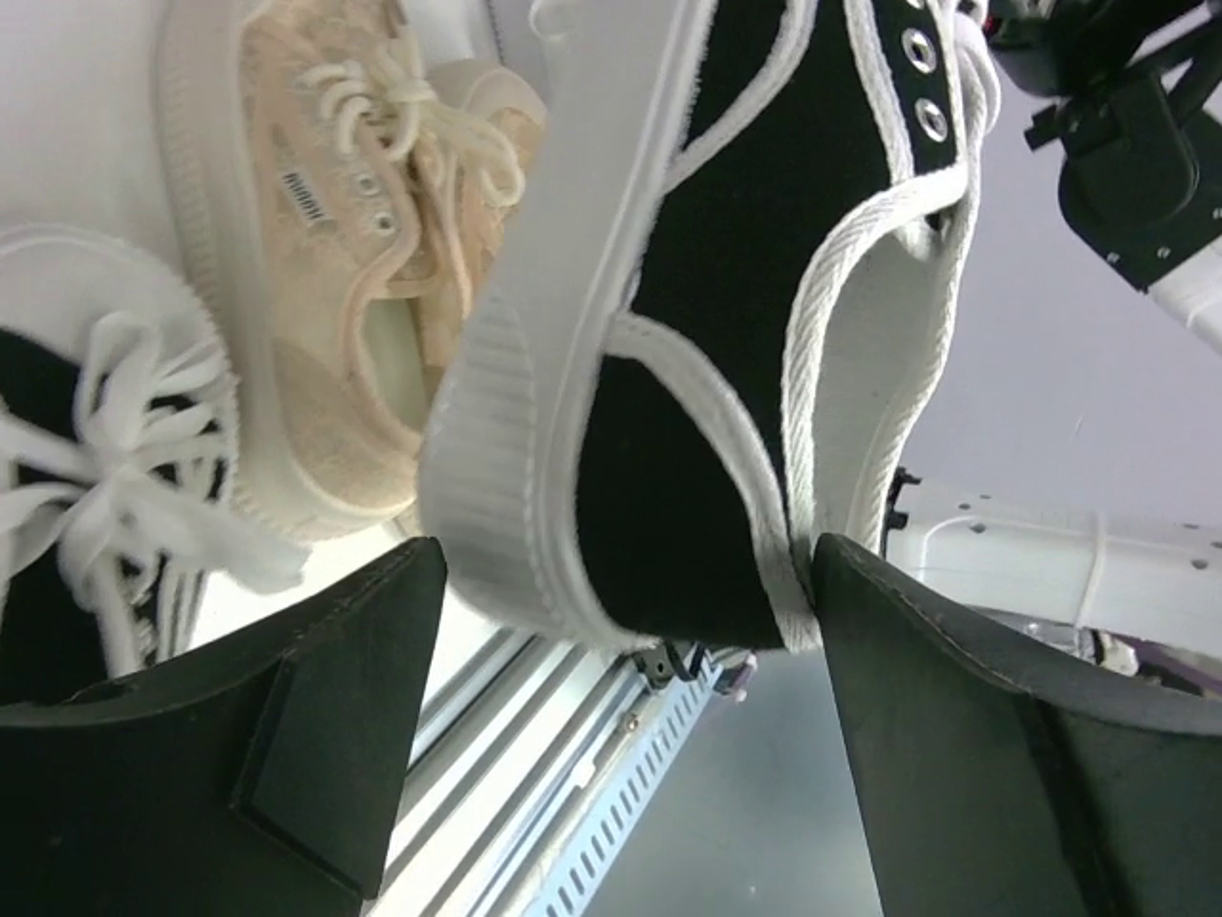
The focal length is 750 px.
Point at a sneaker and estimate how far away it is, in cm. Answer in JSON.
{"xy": [690, 383], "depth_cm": 12.9}
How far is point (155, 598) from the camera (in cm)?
19.7
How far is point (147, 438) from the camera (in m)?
0.208
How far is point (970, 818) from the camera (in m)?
0.081
